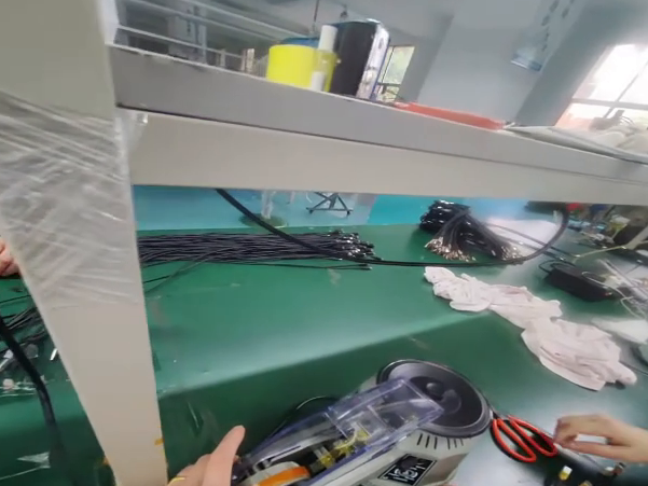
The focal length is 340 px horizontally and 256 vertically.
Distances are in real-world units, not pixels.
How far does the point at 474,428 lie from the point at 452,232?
3.585ft

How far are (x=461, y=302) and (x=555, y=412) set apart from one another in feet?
1.17

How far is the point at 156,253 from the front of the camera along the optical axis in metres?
0.78

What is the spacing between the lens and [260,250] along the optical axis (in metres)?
0.90

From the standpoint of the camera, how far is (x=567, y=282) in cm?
114.8

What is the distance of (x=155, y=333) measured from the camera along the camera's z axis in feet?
1.67

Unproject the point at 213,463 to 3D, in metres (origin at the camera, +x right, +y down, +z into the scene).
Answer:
(-0.081, 0.214, 0.207)

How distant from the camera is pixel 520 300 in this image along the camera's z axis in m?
0.93

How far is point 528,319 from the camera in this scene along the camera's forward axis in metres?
0.82

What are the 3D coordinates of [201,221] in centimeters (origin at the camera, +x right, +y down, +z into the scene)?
(-36.1, -7.9, 101.2)

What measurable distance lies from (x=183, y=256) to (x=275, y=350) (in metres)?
0.41

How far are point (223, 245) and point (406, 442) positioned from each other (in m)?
0.72

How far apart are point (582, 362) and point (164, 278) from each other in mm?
871

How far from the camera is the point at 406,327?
0.67 meters

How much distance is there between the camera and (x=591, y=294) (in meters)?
1.09

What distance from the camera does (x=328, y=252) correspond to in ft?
3.19

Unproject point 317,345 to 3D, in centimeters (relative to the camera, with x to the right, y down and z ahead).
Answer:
(-1.1, 23.4, 55.5)
